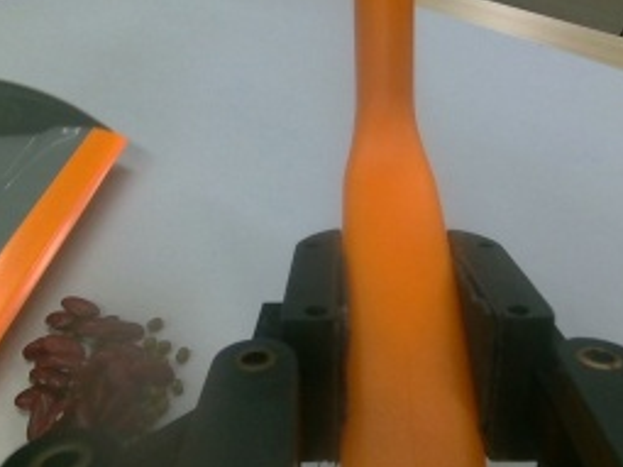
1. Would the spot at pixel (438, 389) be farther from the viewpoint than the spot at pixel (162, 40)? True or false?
False
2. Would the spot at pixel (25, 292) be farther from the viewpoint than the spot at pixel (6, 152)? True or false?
False
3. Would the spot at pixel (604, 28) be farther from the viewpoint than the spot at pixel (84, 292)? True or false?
True
